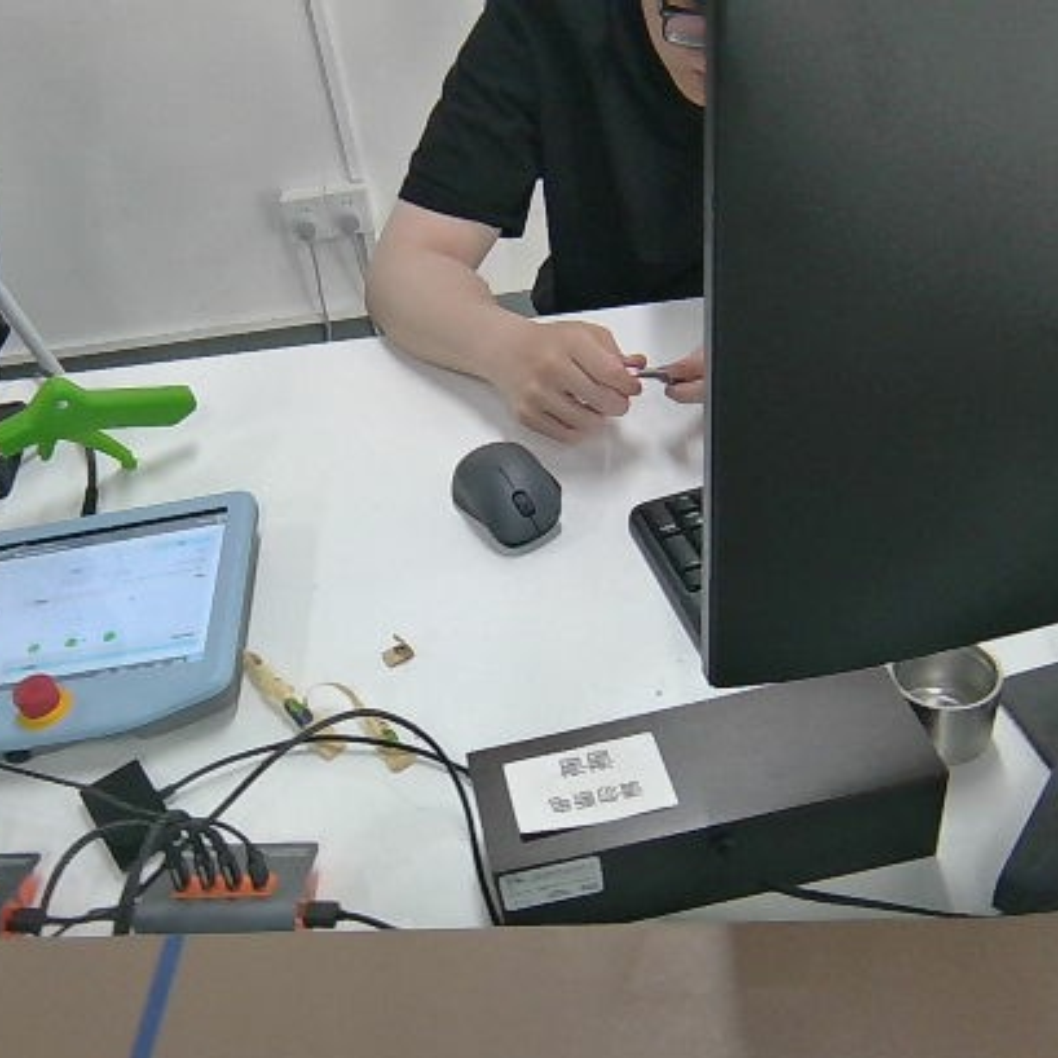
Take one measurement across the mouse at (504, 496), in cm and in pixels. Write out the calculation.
Real size ≈ 6.2 cm
Edge pixels: (480, 522), (540, 461)
Apparent size = √((540 − 480)² + (522 − 461)²) = 86 px
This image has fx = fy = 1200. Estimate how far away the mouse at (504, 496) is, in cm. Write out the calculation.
Distance from the camera = focal length × real size ÷ apparent size = 1200 × 6.2 ÷ 86 = 86.5 cm
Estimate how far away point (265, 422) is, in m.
1.04
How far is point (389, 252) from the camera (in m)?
1.09
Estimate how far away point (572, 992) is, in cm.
48.8
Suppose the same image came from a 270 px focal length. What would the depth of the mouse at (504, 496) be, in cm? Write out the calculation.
Distance from the camera = focal length × real size ÷ apparent size = 270 × 6.2 ÷ 86 = 19.5 cm
